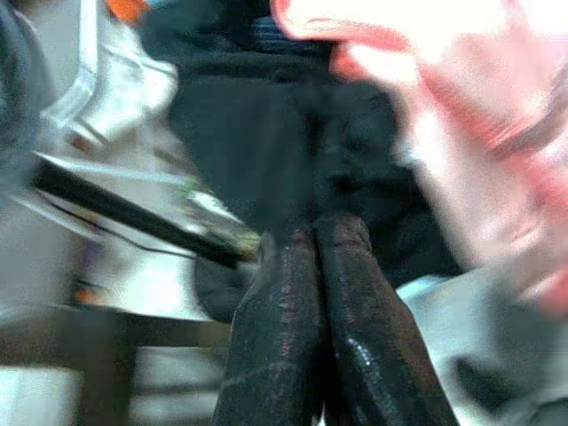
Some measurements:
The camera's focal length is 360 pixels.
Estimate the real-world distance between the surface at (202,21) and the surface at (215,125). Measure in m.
0.109
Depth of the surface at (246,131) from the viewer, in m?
0.185
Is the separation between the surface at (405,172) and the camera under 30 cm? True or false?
true
